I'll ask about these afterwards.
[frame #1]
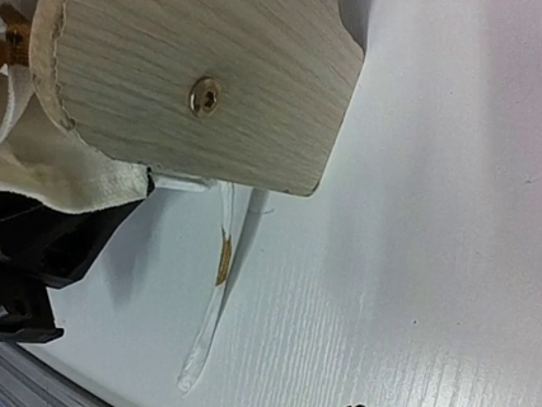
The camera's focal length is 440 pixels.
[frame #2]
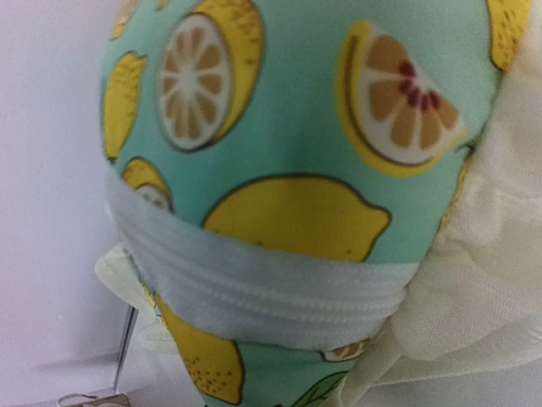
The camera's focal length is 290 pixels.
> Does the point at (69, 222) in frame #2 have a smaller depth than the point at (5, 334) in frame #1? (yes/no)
No
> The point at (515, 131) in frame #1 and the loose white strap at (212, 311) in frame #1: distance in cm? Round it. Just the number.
17
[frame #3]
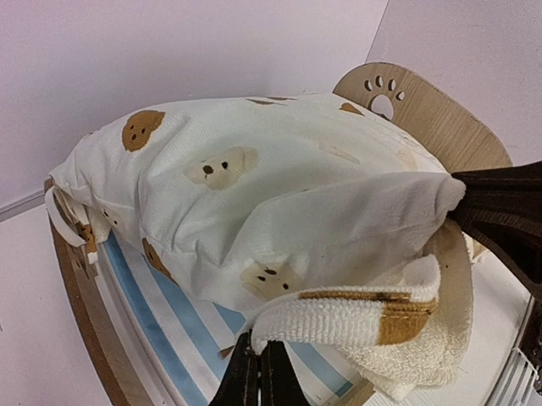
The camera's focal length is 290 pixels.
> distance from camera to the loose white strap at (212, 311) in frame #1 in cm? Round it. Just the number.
23
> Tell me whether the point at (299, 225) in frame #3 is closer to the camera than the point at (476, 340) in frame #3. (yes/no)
Yes
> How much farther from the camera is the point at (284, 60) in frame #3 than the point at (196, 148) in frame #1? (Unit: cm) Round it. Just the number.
46
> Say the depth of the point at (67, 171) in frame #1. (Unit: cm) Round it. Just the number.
16
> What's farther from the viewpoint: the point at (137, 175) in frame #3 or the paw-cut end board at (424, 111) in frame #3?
paw-cut end board at (424, 111) in frame #3
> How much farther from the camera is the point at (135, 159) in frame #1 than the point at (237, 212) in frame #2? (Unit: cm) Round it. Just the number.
5
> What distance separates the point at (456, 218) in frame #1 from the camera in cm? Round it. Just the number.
18
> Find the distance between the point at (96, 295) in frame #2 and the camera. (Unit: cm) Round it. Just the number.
31
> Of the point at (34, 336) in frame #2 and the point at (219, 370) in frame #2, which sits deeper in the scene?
point at (34, 336) in frame #2
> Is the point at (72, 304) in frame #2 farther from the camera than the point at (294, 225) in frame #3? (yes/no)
Yes
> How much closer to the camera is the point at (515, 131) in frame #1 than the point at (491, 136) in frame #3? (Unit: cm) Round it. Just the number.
14
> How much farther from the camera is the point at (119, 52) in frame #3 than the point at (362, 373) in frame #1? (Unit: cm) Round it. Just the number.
18
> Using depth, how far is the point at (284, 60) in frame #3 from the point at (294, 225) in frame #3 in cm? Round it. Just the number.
57
